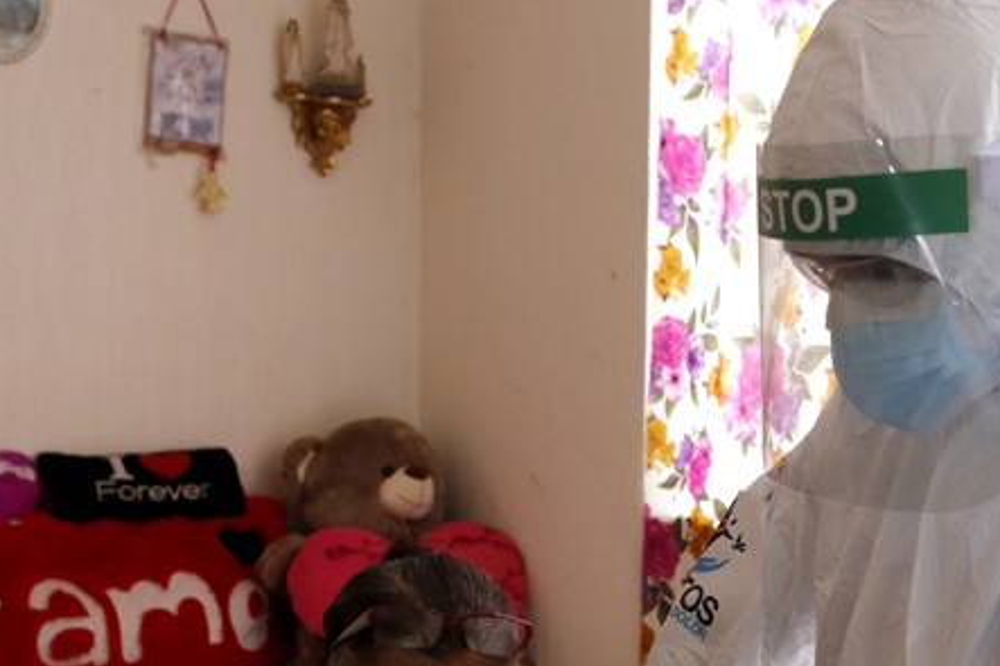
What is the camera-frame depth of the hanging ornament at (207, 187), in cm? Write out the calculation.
Edge pixels: (204, 160), (217, 214)
Physical size across the view ≈ 11.2 cm
Size in pixels = sqrt((217 - 204)^2 + (214 - 160)^2) = 56 px
Focal length ≈ 1460 px
Depth = focal length * physical size / size in pixels = 1460 * 11.2 / 56 = 292.0 cm
